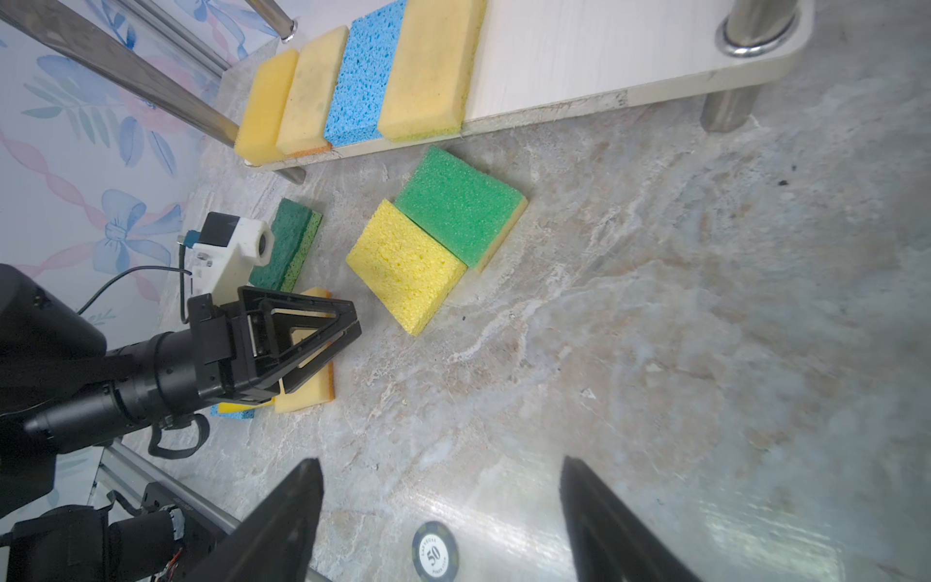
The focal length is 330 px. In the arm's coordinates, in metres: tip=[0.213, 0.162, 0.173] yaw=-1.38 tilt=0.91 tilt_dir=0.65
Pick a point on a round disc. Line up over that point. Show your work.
Round disc: pixel (434, 554)
Going straight down, the gripper lands at: (553, 433)
Error right in the image: about -0.098 m
Error up in the image: about -0.083 m
Image right, in the arm's axes = (cos(yaw), sin(yaw)) = (cos(-1.38), sin(-1.38)) = (0.190, -0.982)
Image up, in the arm's axes = (-sin(yaw), cos(yaw)) = (0.982, 0.190)
Move = error right * image right + error up * image up = -0.098 * (0.190, -0.982) + (-0.083) * (0.982, 0.190) = (-0.100, 0.080) m
Goal = tip + move = (0.213, 0.162) + (-0.100, 0.080) = (0.113, 0.242) m
Distance to move = sqrt((-0.100)^2 + 0.080^2) = 0.128 m
Lined up before the move (within 0.02 m)? 0.128 >= 0.02, so no
